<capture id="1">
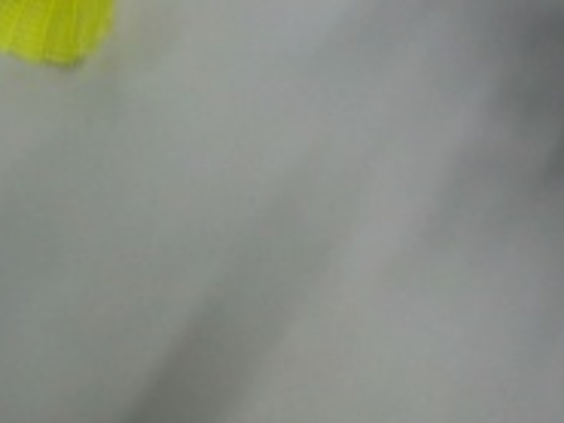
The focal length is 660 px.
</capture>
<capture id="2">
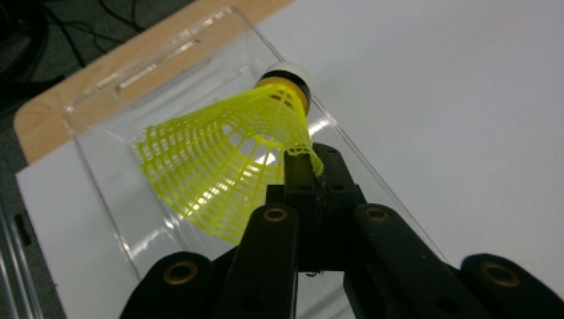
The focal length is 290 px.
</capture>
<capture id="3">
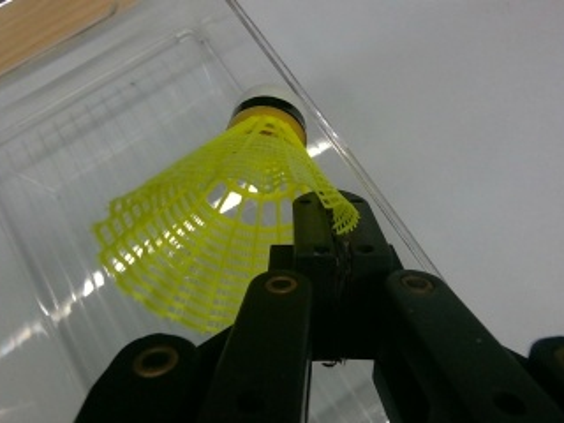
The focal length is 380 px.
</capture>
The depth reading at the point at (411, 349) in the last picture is 6 cm.
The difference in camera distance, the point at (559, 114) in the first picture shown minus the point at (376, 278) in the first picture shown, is 4 cm.
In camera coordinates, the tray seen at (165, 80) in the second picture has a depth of 30 cm.
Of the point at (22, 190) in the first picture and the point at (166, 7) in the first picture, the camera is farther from the point at (166, 7) in the first picture.
